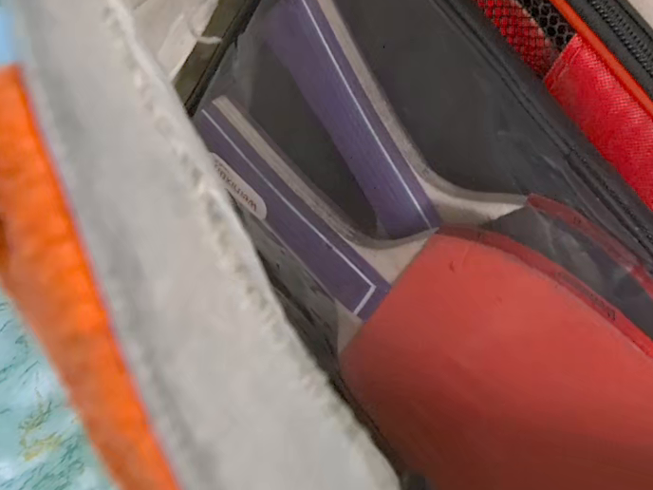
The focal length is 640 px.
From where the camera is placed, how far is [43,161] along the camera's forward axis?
2.47 inches

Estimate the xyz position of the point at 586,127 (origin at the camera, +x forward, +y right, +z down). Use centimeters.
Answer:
(20.3, 8.7, -3.7)

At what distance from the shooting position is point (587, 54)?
0.633 ft

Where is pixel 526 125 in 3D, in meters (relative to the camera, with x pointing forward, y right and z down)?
(0.203, 0.066, -0.038)

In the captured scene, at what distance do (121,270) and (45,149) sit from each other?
13mm

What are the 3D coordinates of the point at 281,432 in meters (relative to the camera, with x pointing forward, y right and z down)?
(0.073, -0.004, 0.018)

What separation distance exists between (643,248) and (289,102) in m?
0.14

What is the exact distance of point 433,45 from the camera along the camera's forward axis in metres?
0.21

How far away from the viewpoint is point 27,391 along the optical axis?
31.5 centimetres

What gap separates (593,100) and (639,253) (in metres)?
0.05

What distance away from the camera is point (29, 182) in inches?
2.73

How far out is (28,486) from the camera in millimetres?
314

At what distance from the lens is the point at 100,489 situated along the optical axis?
0.32 meters

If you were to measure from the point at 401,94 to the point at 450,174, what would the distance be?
32 mm

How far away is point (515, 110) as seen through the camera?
20.2 centimetres

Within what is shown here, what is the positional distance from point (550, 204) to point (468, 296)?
0.05m

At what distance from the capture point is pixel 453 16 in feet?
0.65
